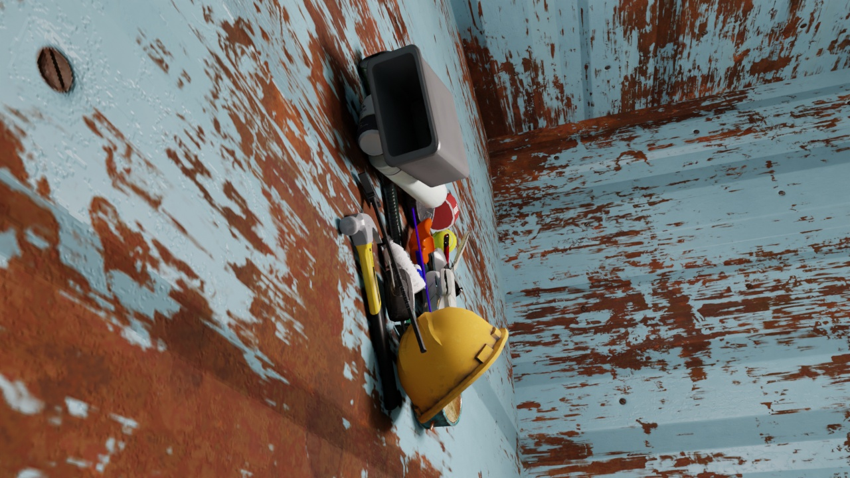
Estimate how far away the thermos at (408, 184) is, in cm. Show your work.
Edge pixels: (369, 160), (446, 197)
Physical size across the line of sight ≈ 17.1 cm
Size in pixels = √((446 - 369)² + (197 - 160)²) = 85 px
Focal length ≈ 610 px
Distance from the camera = focal length · physical size / size in pixels = 610 · 17.1 / 85 = 122.7 cm
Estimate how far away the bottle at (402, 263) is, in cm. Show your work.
Edge pixels: (383, 251), (419, 292)
Physical size across the line of sight ≈ 9.9 cm
Size in pixels = √((419 - 383)² + (292 - 251)²) = 55 px
Distance from the camera = focal length · physical size / size in pixels = 610 · 9.9 / 55 = 109.8 cm
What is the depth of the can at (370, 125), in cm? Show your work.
Edge pixels: (365, 97), (376, 156)
Physical size across the line of sight ≈ 10.8 cm
Size in pixels = √((376 - 365)² + (156 - 97)²) = 60 px
Distance from the camera = focal length · physical size / size in pixels = 610 · 10.8 / 60 = 109.8 cm
